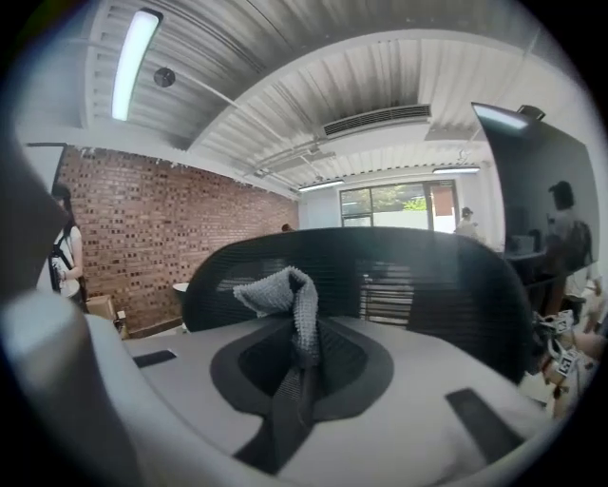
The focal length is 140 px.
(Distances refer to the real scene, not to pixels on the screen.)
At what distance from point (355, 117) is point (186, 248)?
2.925 meters

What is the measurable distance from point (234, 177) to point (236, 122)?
1.169m

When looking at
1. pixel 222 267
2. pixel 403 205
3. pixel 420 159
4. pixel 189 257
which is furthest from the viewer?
pixel 403 205

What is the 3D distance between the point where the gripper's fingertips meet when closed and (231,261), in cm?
8.6

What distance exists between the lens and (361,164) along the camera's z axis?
2.948 metres

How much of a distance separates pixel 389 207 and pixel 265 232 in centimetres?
329.2

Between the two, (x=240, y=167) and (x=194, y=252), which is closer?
(x=194, y=252)

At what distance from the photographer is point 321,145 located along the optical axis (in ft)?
6.099

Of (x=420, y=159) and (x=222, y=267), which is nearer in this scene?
(x=222, y=267)

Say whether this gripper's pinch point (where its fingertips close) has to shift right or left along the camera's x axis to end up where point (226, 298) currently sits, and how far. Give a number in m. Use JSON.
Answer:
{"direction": "left", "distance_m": 0.076}

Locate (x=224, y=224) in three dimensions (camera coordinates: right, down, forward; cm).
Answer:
(-143.7, -29.3, 239.7)

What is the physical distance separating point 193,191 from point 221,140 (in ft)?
3.154

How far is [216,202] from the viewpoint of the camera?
2.240m

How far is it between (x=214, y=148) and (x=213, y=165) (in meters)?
0.312

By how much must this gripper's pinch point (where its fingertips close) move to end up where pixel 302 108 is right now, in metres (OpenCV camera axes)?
(-0.009, -1.754, 1.348)

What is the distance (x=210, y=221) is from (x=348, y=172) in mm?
3364

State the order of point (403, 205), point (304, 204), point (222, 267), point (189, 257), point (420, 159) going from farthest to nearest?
point (304, 204) → point (403, 205) → point (420, 159) → point (189, 257) → point (222, 267)

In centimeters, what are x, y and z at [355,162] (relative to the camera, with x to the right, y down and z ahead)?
(117.2, -178.3, 289.0)

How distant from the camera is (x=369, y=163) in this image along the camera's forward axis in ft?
9.505

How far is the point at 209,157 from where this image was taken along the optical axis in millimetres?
2060

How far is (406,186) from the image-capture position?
320.1cm

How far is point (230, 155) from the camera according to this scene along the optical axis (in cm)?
235.8

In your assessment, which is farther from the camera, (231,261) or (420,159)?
(420,159)

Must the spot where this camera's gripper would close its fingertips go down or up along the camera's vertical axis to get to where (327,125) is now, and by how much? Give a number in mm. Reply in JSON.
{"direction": "up", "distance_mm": 1579}

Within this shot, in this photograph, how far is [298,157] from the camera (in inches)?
96.58

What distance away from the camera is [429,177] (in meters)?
2.749

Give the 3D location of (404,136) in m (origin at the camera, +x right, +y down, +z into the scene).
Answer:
(1.391, -1.451, 1.477)
